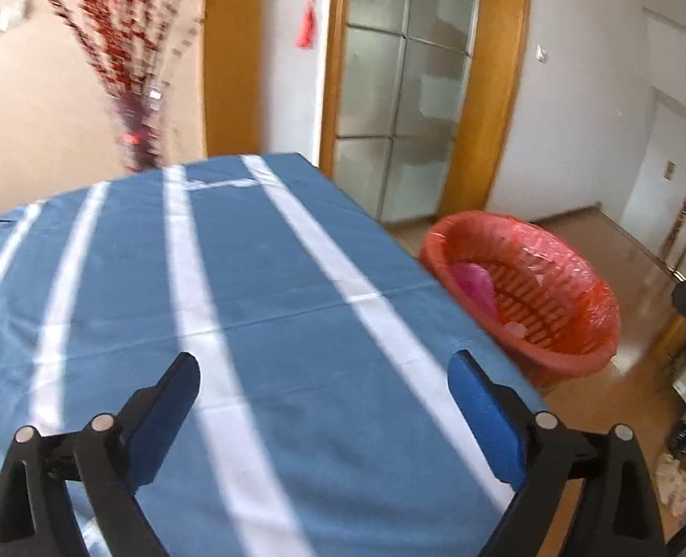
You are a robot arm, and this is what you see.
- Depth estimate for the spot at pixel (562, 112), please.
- 1477 millimeters, roughly.
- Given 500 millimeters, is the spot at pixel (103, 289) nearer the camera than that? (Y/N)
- Y
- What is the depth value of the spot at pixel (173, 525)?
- Maybe 108 millimeters.
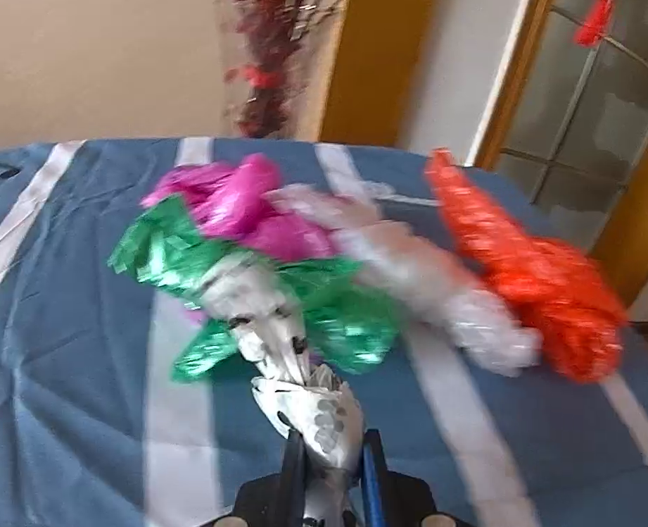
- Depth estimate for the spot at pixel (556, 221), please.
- 1500 millimeters, roughly.
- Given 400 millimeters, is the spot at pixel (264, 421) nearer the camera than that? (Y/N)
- Y
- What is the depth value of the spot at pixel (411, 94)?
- Maybe 813 millimeters.
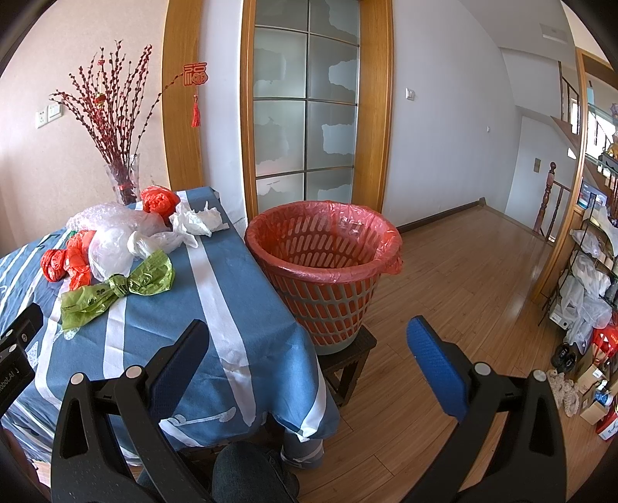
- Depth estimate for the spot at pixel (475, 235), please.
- 2088 millimeters, roughly.
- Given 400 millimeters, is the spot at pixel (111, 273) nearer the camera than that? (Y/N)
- Y
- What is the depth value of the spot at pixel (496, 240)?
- Maybe 2029 millimeters.
